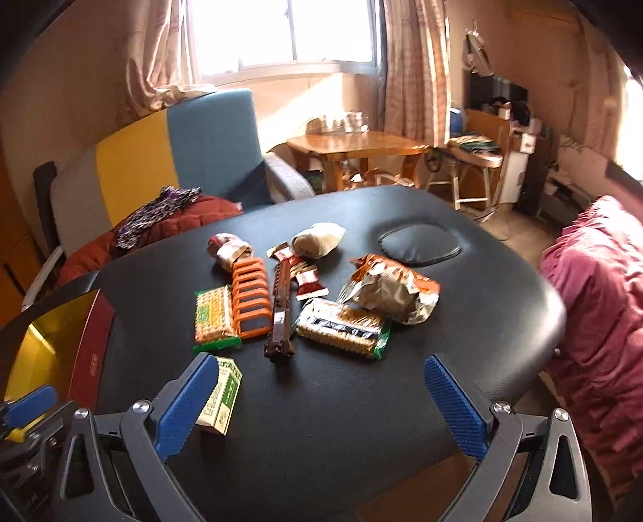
Suppose a sound pulse were emitted from the camera. Which would it hit sooner, the brown snack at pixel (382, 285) or the round padded dimple? Answer: The brown snack
Would the lens need a shorter focus distance for the round padded dimple than for the brown snack? Answer: No
